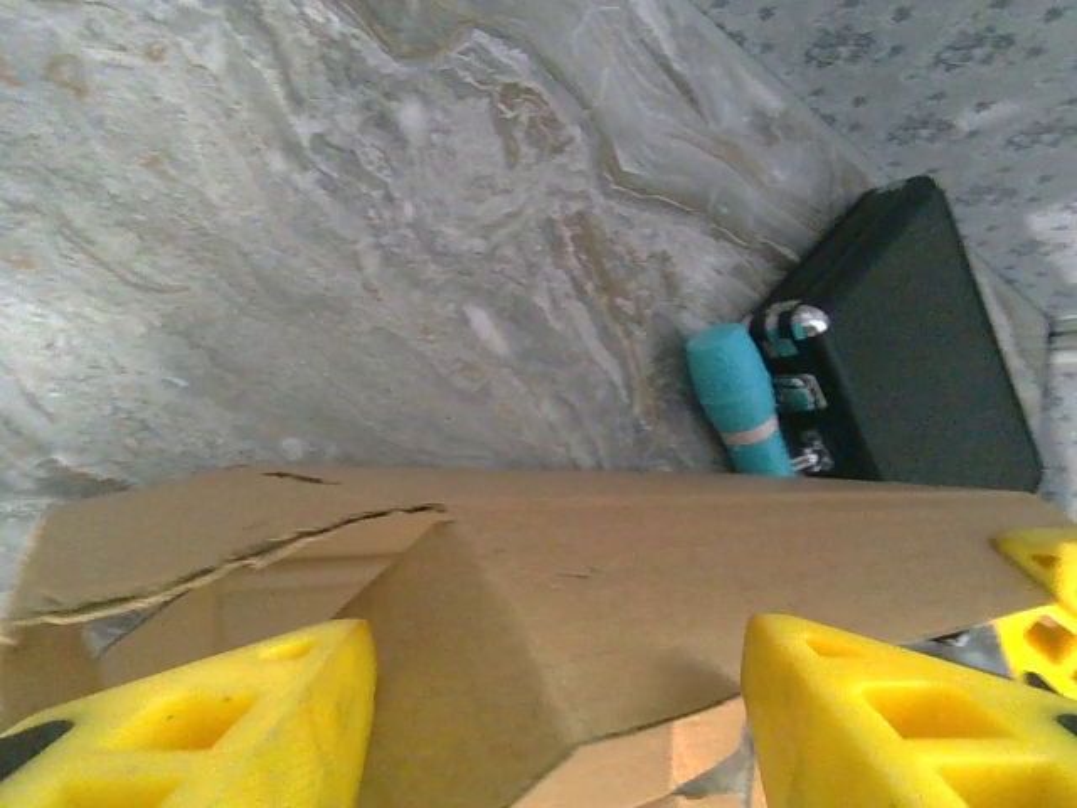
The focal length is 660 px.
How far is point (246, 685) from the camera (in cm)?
7.1
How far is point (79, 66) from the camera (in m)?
0.252
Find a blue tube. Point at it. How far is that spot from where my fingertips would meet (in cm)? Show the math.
Where the fingertips would meet: pixel (555, 653), depth ≈ 9.3 cm
Blue tube: pixel (731, 379), depth ≈ 39.8 cm
Forward = object depth − fingertip depth = 39.8 − 9.3 = 30.5 cm
Right of the fingertips ≈ 11.0 cm
Down from the fingertips ≈ -5.0 cm
Total distance = √(forward² + right² + down²) = √(30.5² + 11.0² + (-5.0)²) = 32.8 cm
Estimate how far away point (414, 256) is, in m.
0.326
